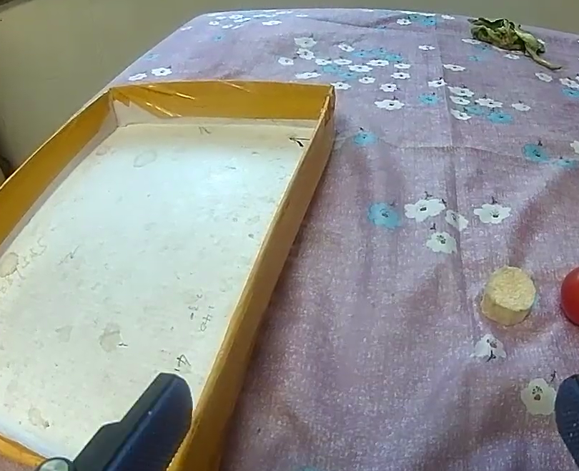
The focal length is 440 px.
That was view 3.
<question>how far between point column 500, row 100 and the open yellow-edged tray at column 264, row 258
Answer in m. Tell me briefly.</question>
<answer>Approximately 0.329 m.</answer>
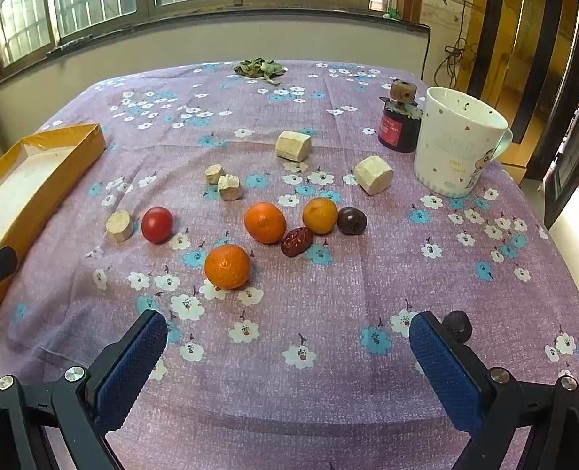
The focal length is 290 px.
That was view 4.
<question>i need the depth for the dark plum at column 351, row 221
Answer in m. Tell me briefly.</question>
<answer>Roughly 0.246 m.</answer>
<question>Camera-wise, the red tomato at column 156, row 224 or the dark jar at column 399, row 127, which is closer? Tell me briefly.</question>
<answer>The red tomato is in front.</answer>
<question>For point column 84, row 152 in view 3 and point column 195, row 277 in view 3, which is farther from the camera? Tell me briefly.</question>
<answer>It's point column 84, row 152 in view 3.</answer>
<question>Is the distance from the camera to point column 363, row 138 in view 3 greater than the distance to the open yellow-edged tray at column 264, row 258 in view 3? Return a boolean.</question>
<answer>true</answer>
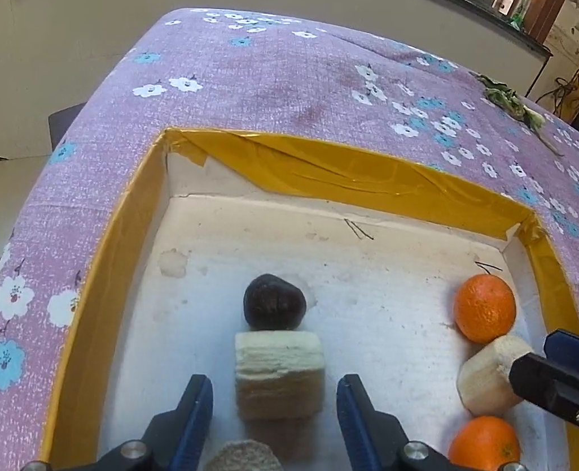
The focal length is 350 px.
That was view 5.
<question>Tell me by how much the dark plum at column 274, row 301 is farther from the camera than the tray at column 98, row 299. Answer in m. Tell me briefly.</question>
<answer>Roughly 0.031 m farther from the camera.</answer>
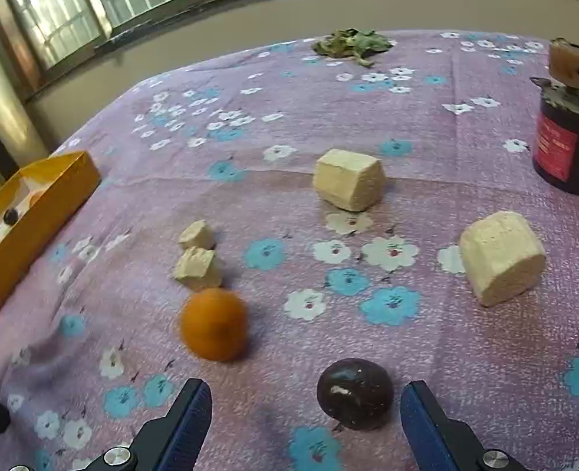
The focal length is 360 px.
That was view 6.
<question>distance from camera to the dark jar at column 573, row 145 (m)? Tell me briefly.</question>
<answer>Estimated at 0.161 m.</answer>
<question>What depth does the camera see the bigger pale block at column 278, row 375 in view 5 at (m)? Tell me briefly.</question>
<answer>I'd estimate 0.104 m.</answer>
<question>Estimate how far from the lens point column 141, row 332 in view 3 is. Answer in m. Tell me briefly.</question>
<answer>Roughly 0.231 m from the viewpoint.</answer>
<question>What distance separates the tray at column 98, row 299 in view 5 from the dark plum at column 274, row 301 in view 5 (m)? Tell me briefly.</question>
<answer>They're about 0.067 m apart.</answer>
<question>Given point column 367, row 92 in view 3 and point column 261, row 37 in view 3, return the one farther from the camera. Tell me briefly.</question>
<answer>Point column 261, row 37 in view 3.</answer>
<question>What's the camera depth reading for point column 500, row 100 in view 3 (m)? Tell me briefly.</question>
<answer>Point column 500, row 100 in view 3 sits about 0.398 m away.</answer>
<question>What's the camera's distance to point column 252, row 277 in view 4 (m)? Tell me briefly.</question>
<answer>Estimated at 0.227 m.</answer>
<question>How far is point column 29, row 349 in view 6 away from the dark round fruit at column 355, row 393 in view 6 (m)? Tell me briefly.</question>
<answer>0.220 m or so.</answer>
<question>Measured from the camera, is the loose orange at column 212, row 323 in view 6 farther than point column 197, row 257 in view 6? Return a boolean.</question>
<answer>false</answer>
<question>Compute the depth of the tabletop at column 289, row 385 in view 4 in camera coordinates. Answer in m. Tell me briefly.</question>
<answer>Estimated at 0.168 m.</answer>
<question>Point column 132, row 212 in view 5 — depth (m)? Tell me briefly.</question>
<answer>Its depth is about 0.131 m.</answer>
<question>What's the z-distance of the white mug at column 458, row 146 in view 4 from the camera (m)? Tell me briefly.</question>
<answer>The depth is 0.248 m.</answer>
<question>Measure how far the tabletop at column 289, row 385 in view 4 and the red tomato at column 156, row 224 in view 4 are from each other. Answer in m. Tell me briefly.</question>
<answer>About 0.170 m apart.</answer>
